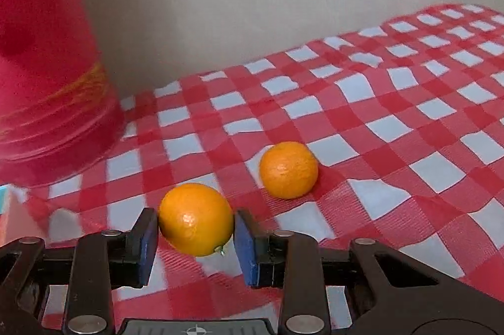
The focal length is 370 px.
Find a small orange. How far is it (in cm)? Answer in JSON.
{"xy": [289, 165], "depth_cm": 23.1}
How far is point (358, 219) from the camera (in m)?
0.212
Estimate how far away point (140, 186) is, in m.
0.293
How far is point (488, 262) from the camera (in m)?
0.149
